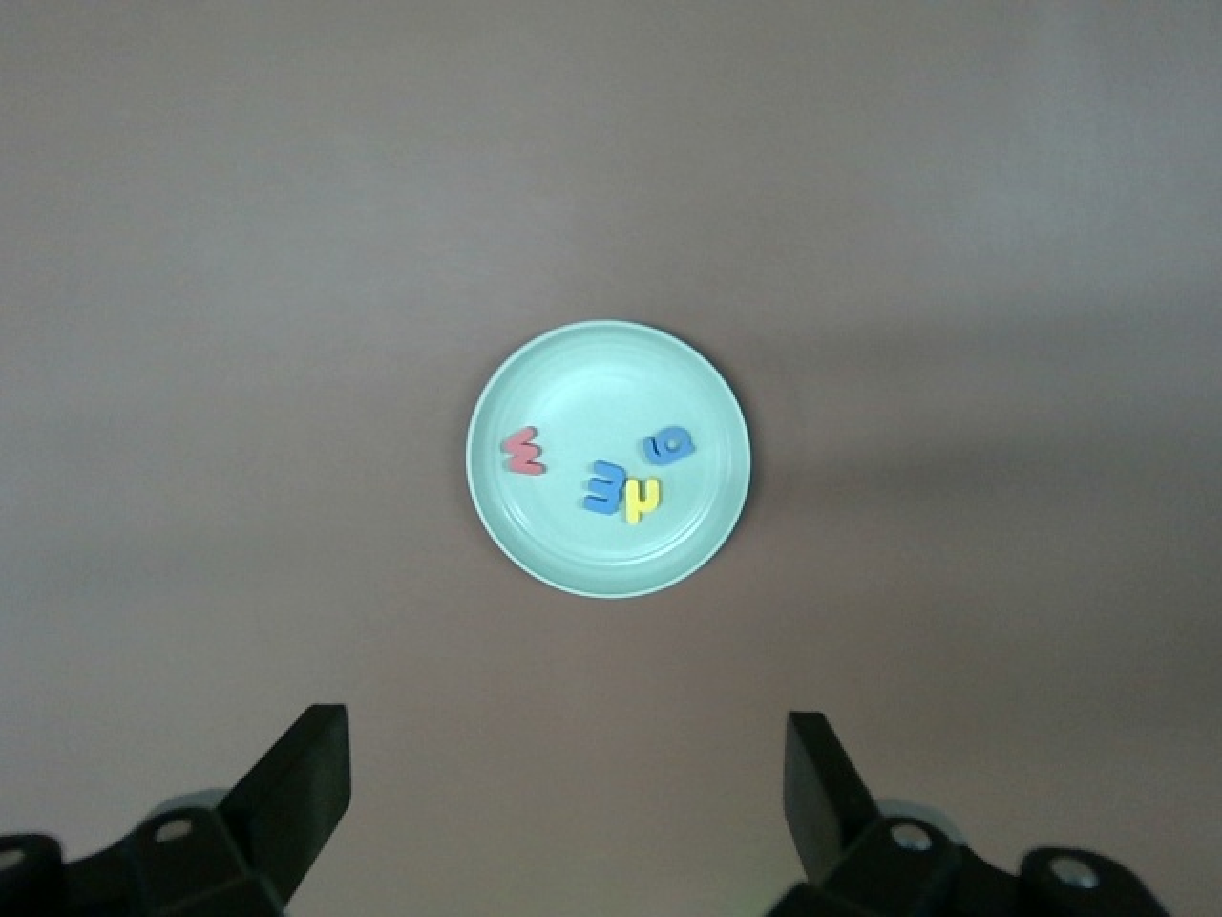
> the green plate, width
7.8 in
